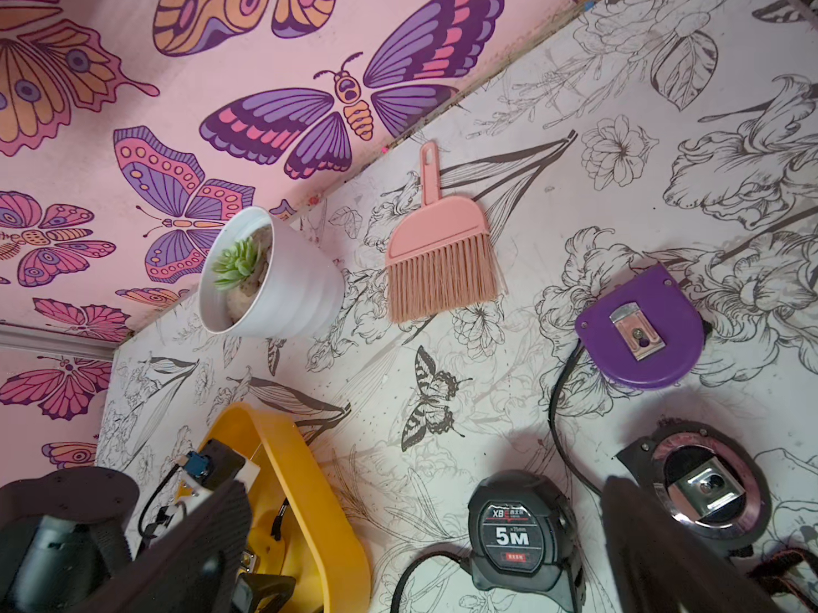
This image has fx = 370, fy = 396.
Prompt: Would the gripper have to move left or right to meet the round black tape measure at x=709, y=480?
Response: Right

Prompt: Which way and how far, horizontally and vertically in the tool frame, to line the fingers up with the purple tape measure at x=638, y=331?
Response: Right 13.6 cm / down 4.3 cm

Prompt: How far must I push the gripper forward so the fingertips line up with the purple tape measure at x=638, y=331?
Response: 14.3 cm

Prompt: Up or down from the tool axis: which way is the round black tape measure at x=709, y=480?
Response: Down

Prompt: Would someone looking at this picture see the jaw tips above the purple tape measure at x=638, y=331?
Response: No

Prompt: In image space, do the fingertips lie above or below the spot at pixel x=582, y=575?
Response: Above

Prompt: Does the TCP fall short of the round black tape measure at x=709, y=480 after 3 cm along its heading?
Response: Yes

